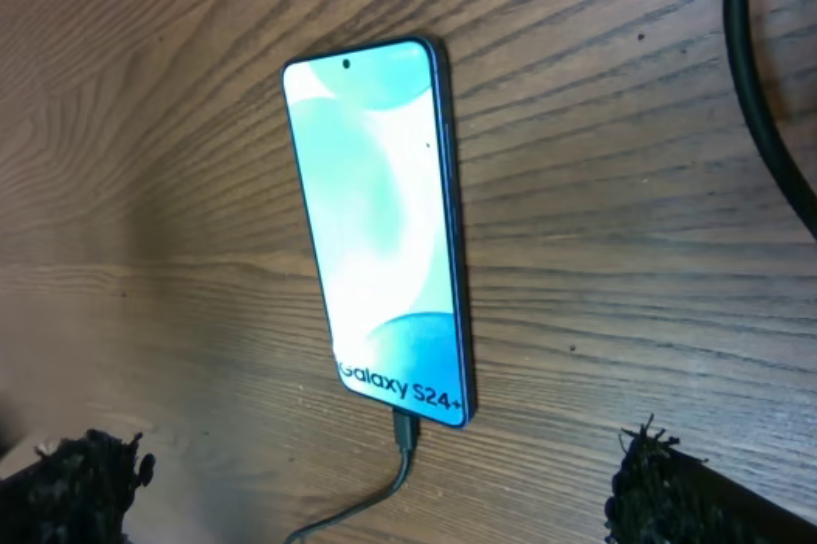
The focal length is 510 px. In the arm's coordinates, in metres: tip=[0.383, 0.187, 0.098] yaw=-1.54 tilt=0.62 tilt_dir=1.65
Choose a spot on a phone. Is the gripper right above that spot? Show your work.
Phone: pixel (365, 92)
Going straight down, the gripper lands at: (561, 267)
Gap right in the image: about -0.077 m
Gap up in the image: about 0.053 m
Image right, in the arm's axes = (cos(yaw), sin(yaw)) = (cos(-1.54), sin(-1.54)) = (0.031, -1.000)
Image up, in the arm's axes = (-sin(yaw), cos(yaw)) = (1.000, 0.031)
Move = gap right * image right + gap up * image up = -0.077 * (0.031, -1.000) + 0.053 * (1.000, 0.031) = (0.051, 0.079) m
New position = tip + move = (0.383, 0.187) + (0.051, 0.079) = (0.434, 0.266) m
Length of the move = sqrt(0.051^2 + 0.079^2) = 0.094 m
Lined up (within 0.02 m)? 0.094 >= 0.02, so no
